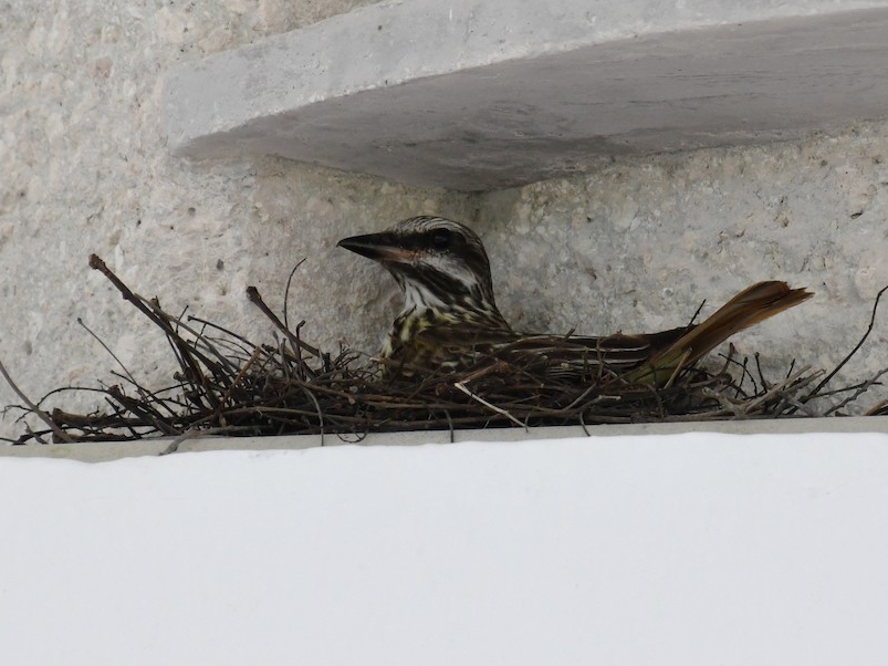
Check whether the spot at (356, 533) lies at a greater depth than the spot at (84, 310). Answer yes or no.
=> No
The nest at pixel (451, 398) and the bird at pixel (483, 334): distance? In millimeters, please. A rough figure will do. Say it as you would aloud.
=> Ninety-one millimetres
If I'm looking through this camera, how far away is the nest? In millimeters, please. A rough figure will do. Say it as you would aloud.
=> Six hundred ninety-eight millimetres
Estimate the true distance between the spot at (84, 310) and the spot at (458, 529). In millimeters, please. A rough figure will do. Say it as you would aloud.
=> Two hundred forty-two millimetres
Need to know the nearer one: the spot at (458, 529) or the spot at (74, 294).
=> The spot at (458, 529)
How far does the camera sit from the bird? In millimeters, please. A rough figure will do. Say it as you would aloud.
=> Seven hundred eighty-six millimetres
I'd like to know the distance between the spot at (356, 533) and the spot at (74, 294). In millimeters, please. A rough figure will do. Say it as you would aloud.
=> Two hundred twenty-one millimetres
